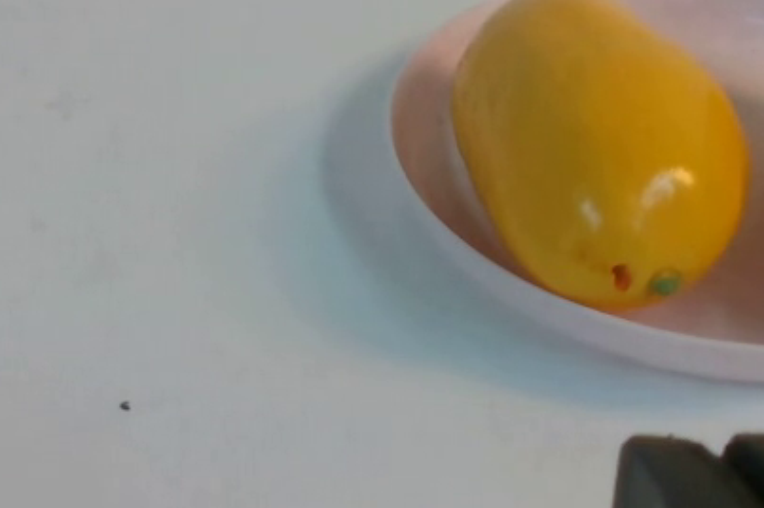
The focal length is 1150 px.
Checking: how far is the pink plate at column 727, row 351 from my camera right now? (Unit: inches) approximately 10.7 in
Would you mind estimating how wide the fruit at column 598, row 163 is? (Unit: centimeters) approximately 6.5 cm
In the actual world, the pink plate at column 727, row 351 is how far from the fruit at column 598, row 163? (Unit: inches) approximately 2.1 in
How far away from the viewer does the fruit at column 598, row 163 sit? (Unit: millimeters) approximately 275 mm
